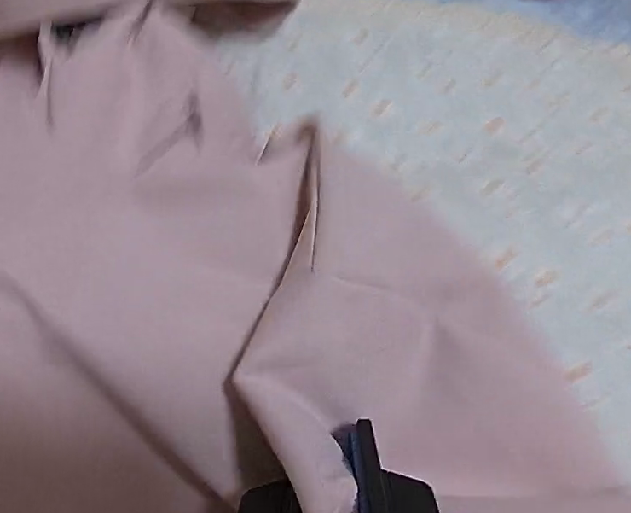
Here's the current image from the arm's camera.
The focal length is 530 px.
Tell me how far into the scene pixel x=398, y=218 sits, measured from the camera. -> approx. 16.7 cm
How far does the camera sit from pixel x=147, y=178? -> approx. 15.0 cm
Does pixel x=269, y=26 or pixel x=222, y=171 sit farther from the camera? -> pixel x=269, y=26
Camera distance of pixel x=198, y=191? -> approx. 14.9 cm
